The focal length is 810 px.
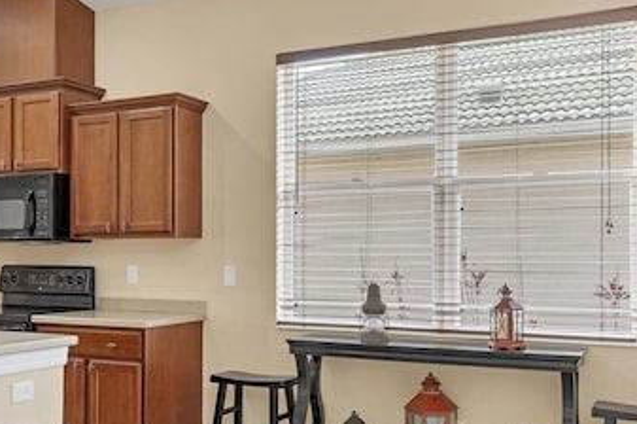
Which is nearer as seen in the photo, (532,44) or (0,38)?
(532,44)

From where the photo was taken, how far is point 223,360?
4813mm

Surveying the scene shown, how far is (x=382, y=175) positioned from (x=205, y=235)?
1.16 meters

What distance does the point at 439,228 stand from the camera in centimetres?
436

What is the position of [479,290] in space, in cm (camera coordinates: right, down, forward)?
(81, 41, 426)

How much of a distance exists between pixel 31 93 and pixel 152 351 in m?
1.85

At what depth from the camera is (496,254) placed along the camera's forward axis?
13.9 feet

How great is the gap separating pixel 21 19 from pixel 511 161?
3.09 metres

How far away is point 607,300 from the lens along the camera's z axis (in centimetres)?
401

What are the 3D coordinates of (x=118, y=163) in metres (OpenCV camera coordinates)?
(-1.21, -0.29, 4.80)

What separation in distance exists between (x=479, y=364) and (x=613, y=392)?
682mm

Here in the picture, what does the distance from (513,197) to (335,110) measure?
1094 mm

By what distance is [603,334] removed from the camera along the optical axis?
400 centimetres

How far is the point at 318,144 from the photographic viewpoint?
15.3 ft

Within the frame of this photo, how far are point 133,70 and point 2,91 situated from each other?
0.84 meters

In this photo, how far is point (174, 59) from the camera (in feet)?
16.6

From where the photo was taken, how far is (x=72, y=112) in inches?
194

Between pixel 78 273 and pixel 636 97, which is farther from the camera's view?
pixel 78 273

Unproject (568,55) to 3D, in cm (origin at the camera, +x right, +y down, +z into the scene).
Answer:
(119, -75, 416)

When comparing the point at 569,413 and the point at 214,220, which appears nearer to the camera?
the point at 569,413

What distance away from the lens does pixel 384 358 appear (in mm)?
3974
